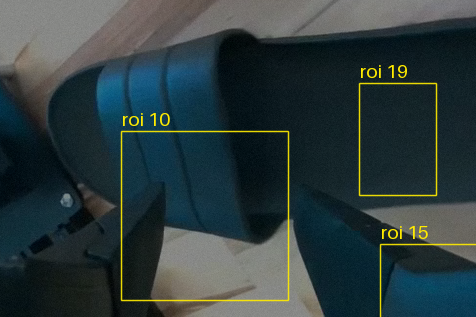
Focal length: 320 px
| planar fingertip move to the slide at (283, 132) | Right by 29 mm and up by 6 mm |
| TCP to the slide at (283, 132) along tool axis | 57 mm |
